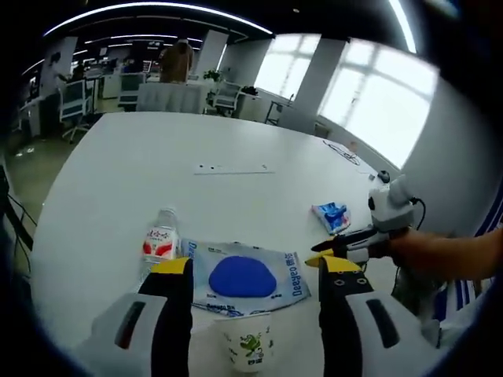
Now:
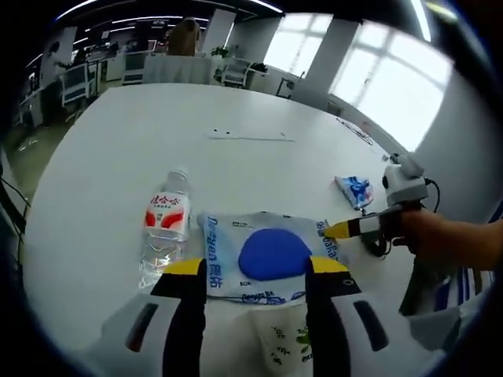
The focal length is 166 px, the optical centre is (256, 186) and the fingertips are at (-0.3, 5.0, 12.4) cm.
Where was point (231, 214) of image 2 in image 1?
[209, 241]
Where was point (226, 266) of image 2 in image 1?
[199, 281]
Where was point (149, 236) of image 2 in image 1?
[146, 260]
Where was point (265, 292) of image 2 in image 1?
[227, 305]
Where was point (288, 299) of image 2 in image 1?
[247, 314]
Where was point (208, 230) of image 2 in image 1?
[188, 252]
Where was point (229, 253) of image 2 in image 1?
[203, 272]
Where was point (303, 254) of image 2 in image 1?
[267, 280]
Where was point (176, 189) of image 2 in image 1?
[166, 225]
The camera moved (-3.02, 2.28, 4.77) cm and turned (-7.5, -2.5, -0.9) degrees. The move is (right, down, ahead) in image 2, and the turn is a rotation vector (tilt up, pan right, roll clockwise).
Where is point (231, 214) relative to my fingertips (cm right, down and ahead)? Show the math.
Match in image 1: (209, 241)
Lens distortion: too large to triangulate
Depth by eye ≈ 23.2 cm
Right of the camera = (x - centre x) * depth / focal length = (231 - 256) * 23.2 / 166 = -3.5 cm
Down from the camera = (y - centre y) * depth / focal length = (214 - 186) * 23.2 / 166 = 3.9 cm
Offset = (right, down, depth) - fingertips = (-3.5, 3.9, 23.2) - (-0.3, 5.0, 12.4) = (-3.2, -1.1, 10.8) cm
Between the fingers? no
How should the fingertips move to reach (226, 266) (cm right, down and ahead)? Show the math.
Match in image 1: (199, 281)
Lens distortion: too large to triangulate
Depth by eye ≈ 17.7 cm
Right of the camera ≈ -3.5 cm
Down from the camera ≈ 9.4 cm
Offset = (right, down, depth) - fingertips = (-3.5, 9.4, 17.7) - (-0.3, 5.0, 12.4) = (-3.2, 4.4, 5.3) cm
Between the fingers? no
